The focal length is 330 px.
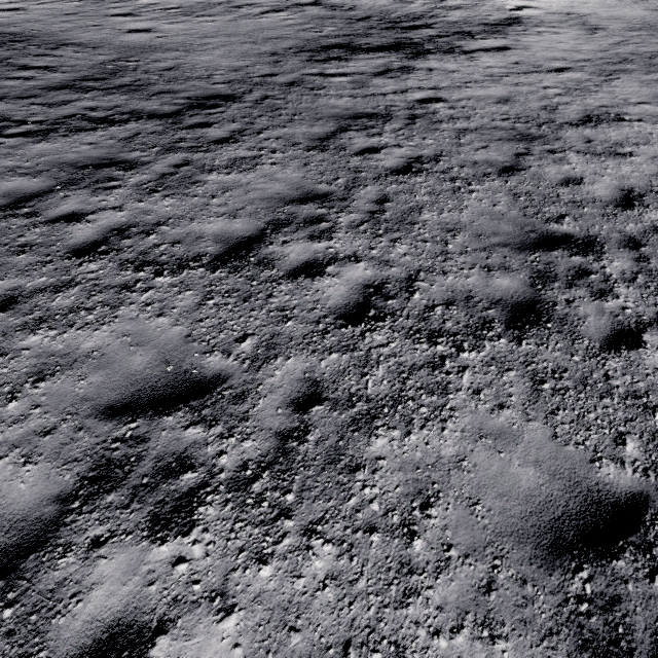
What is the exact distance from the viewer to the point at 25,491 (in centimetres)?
286

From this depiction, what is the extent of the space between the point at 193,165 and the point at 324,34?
1112cm

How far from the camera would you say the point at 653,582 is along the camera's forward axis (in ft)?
8.46

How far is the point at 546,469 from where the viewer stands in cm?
309

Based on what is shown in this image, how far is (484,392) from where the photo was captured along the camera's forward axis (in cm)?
359

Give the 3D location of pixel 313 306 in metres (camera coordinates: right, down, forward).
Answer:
(-0.21, -0.29, 4.30)

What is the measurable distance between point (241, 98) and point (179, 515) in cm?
1024

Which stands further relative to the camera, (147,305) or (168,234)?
(168,234)

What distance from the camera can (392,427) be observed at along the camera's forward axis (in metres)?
3.31

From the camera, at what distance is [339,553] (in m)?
2.65

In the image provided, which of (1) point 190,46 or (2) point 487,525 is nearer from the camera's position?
(2) point 487,525

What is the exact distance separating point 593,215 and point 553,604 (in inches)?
239

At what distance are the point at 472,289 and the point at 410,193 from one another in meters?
2.57

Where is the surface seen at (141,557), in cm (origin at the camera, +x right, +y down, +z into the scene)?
(-148, 181, 260)

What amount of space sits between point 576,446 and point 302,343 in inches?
118

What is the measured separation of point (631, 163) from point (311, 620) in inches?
388

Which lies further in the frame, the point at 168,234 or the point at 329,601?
the point at 168,234

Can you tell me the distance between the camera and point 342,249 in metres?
5.07

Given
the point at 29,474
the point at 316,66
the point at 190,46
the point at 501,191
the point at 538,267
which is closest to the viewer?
the point at 29,474

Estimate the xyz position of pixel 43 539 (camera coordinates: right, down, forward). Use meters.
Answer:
(-2.30, 1.70, 2.66)

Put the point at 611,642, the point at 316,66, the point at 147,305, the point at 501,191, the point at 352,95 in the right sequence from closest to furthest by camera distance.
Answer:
the point at 611,642 < the point at 147,305 < the point at 501,191 < the point at 352,95 < the point at 316,66

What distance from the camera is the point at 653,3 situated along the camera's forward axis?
18359mm

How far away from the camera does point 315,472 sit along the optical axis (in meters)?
3.02
